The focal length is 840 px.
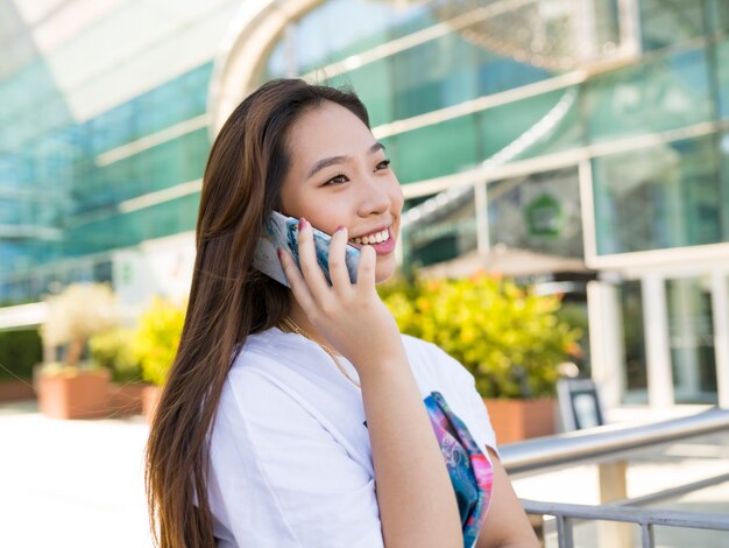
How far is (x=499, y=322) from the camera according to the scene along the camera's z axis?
323 inches

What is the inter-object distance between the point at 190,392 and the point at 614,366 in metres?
13.7

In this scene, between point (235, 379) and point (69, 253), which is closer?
point (235, 379)

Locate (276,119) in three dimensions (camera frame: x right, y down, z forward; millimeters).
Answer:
(-160, -281, 1532)

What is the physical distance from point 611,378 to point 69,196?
61.7ft

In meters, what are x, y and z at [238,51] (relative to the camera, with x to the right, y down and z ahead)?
(-2.30, -4.03, 15.27)

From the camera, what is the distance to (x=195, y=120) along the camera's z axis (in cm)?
2273

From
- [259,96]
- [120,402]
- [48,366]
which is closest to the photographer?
[259,96]

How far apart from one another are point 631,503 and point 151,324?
38.7 feet

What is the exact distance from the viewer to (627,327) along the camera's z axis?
46.5 ft

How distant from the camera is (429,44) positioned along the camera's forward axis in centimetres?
1719

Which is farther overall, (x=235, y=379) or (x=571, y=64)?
(x=571, y=64)

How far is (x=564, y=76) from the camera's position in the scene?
15.1m

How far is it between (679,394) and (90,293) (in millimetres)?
10934

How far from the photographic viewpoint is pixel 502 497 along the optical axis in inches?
63.9

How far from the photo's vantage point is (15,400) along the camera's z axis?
21141mm

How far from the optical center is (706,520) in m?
1.50

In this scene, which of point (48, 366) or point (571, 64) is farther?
point (48, 366)

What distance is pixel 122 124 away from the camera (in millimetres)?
25406

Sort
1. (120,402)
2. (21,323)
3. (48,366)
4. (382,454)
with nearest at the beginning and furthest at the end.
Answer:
(382,454) < (120,402) < (48,366) < (21,323)

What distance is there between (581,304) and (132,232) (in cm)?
1464

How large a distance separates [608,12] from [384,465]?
14.0m

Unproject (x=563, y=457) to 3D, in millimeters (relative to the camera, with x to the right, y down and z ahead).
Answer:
(507, 468, 2145)
